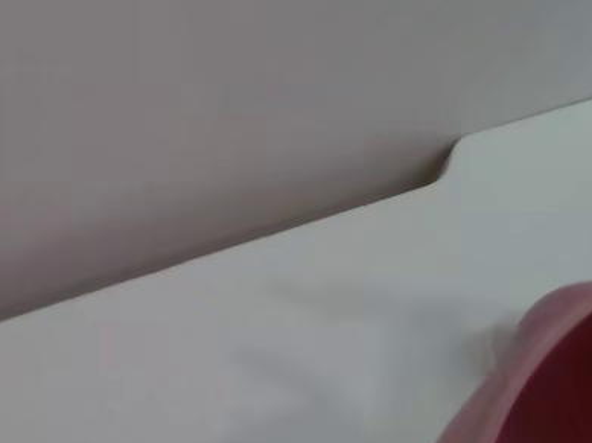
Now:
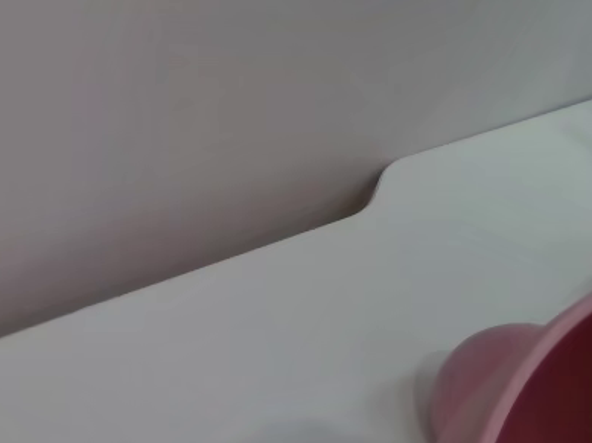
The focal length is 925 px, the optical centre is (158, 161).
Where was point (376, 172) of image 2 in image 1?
[445, 147]
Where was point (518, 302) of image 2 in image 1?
[583, 269]
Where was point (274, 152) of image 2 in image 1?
[358, 125]
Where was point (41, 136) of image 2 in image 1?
[163, 102]
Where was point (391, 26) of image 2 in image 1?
[473, 9]
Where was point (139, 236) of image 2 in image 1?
[233, 199]
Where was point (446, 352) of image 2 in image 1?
[519, 312]
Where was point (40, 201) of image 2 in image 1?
[154, 162]
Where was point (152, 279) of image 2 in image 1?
[241, 240]
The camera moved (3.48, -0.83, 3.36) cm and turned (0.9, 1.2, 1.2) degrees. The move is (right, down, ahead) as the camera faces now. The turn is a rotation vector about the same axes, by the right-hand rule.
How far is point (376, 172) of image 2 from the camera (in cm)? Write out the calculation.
Same point in image 1: (445, 147)
Lens distortion: small
With the camera's turn undone = (445, 147) rotated by (-0.9, -1.2, -1.2) degrees = (424, 156)
Shift in x = 424 - 376 = 48 px
Pixels from centre = 424 - 158 = 266 px
Depth = (focal length · move right - pixels from centre · move ahead) / shift = (925 · 3.48 - 266 · 3.36) / 48 = (3219 - 893.76) / 48 = 2325.24 / 48 = 48.4 cm
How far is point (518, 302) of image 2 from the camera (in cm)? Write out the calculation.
Same point in image 1: (583, 269)
Lens distortion: small
With the camera's turn undone = (583, 269) rotated by (-0.9, -1.2, -1.2) degrees = (563, 274)
Shift in x = 563 - 518 = 45 px
Pixels from centre = 563 - 158 = 405 px
Depth = (focal length · move right - pixels from centre · move ahead) / shift = (925 · 3.48 - 405 · 3.36) / 45 = (3219 - 1360.8) / 45 = 1858.2 / 45 = 41.3 cm
